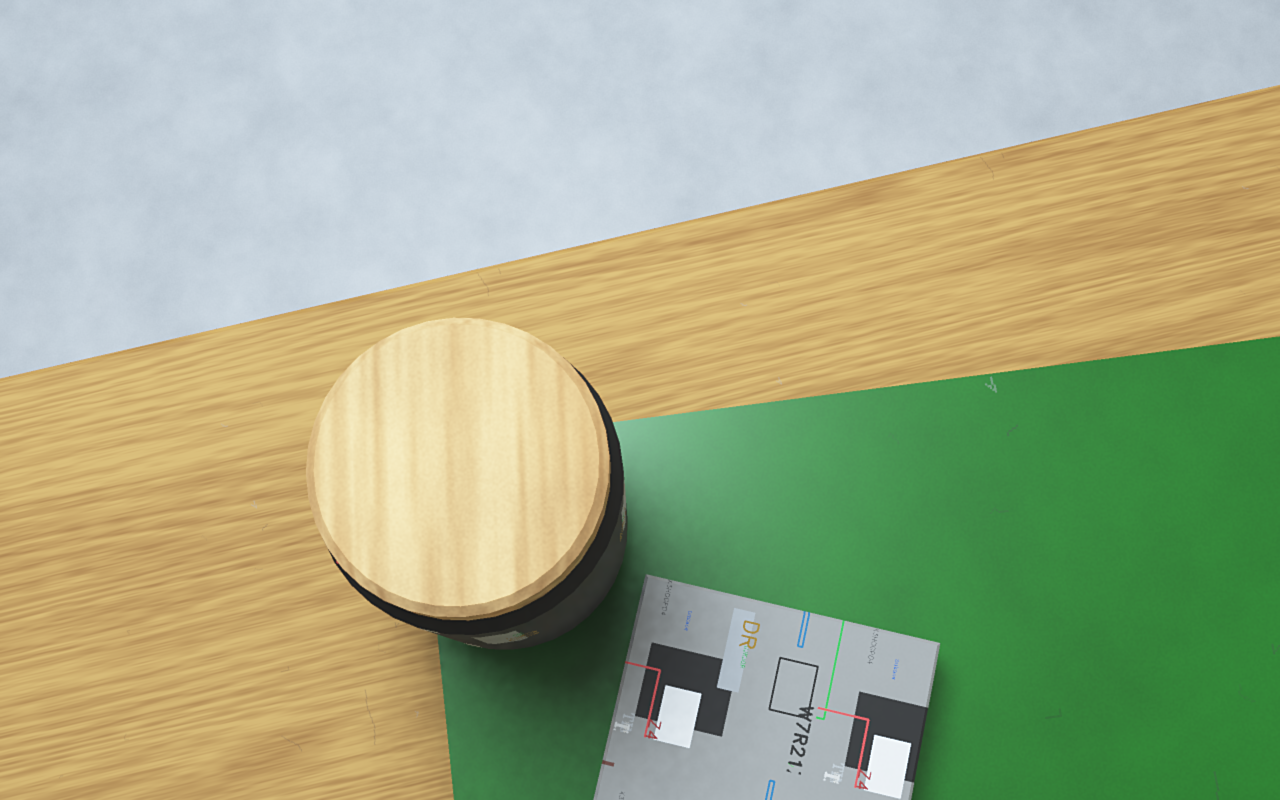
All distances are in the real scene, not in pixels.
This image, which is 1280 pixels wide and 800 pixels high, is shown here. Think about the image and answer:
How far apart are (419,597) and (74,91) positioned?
94.3 cm

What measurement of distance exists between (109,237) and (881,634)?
0.857 metres

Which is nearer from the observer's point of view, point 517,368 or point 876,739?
point 517,368

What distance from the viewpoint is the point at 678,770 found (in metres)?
0.361

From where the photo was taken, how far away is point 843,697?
0.364 meters

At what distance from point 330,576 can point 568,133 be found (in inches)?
28.92

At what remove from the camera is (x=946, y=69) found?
1.094 m

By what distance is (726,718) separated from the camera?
363 millimetres

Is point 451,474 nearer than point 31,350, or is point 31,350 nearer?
point 451,474

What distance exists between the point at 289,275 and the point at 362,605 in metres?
0.709

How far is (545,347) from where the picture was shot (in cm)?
28.9

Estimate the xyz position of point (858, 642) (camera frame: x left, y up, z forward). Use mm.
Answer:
(-56, -63, 367)

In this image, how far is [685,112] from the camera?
1087 mm

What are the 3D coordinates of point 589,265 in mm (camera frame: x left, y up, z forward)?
(15, 39, 413)

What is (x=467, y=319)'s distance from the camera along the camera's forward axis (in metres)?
0.291

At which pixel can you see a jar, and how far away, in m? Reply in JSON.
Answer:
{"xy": [470, 484], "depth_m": 0.283}

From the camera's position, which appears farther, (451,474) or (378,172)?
(378,172)

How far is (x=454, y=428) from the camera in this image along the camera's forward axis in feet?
0.935
